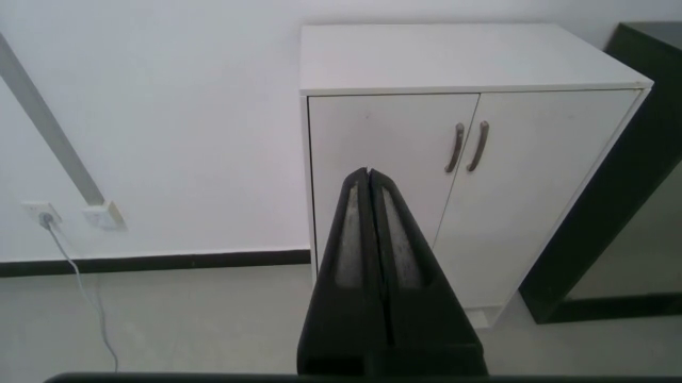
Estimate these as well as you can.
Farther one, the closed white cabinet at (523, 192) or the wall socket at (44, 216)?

the wall socket

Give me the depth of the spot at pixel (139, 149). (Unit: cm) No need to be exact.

86 centimetres

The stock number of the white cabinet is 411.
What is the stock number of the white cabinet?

The stock number of the white cabinet is 411.

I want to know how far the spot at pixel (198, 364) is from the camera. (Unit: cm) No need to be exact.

100 centimetres

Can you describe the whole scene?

A white cabinet with two closed doors stands against a white wall with a dark skirting board, and a dark-framed piece of furniture is to its right. On the left, a white cable is plugged in low on the wall and hangs down to the pale floor. The black fingers of a gripper reach in from the bottom of the view.

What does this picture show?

A black gripper points toward a white two-door cabinet standing against a white wall.

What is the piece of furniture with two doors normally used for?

It is normally used for storing things.

